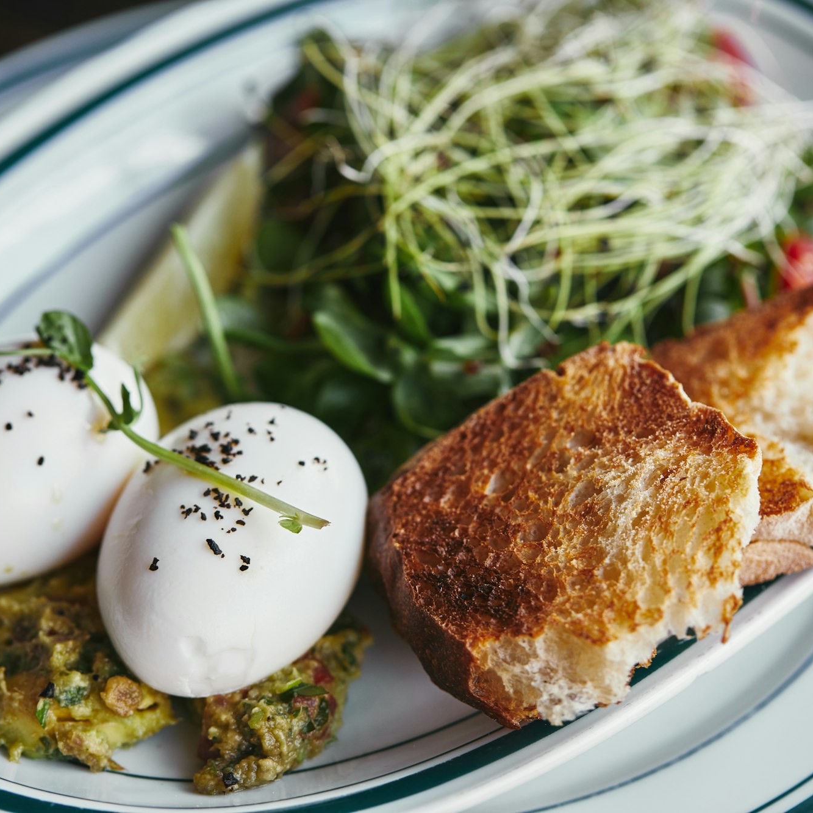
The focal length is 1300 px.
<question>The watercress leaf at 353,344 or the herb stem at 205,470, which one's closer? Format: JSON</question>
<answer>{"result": "herb stem"}</answer>
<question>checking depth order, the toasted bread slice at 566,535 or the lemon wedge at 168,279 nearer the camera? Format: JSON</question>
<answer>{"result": "toasted bread slice"}</answer>
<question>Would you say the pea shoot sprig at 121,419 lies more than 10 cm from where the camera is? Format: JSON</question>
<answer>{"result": true}</answer>
